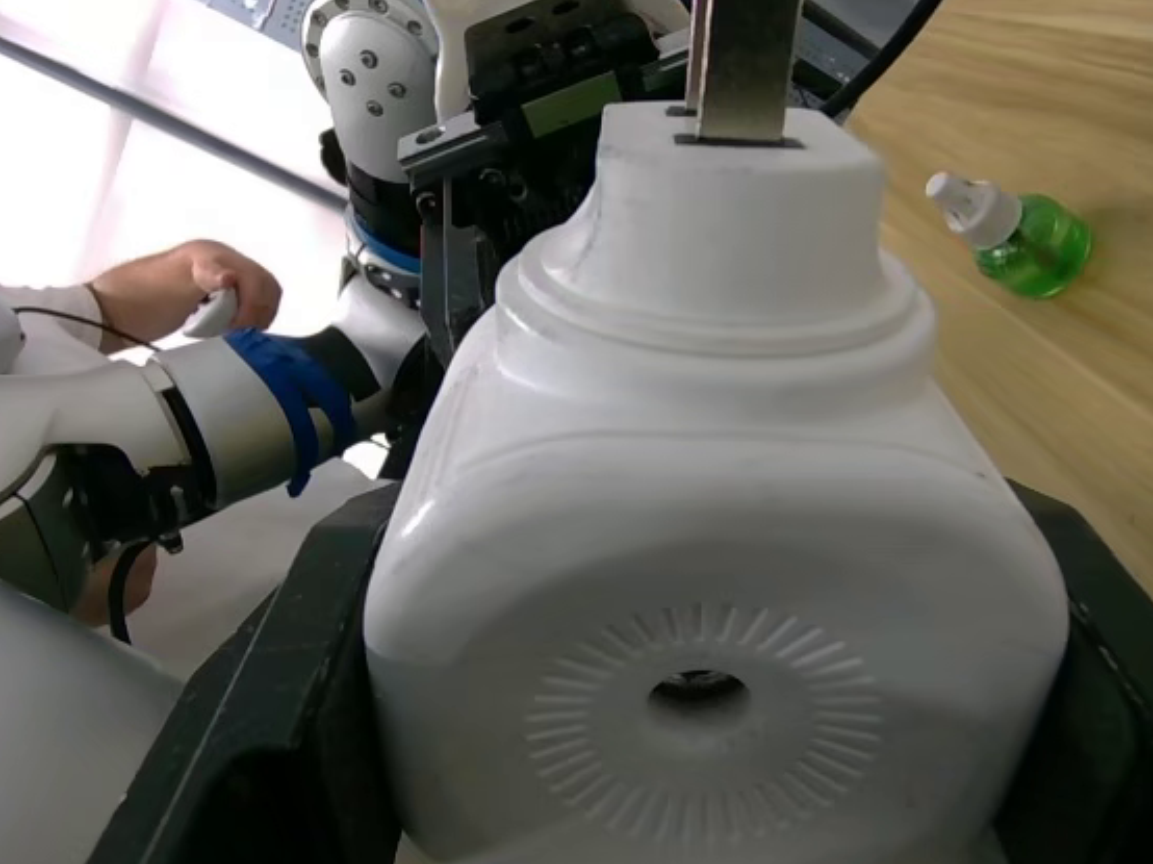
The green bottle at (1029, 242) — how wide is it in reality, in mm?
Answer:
38mm wide.
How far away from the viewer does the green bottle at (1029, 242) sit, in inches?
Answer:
Approximately 15.2in.
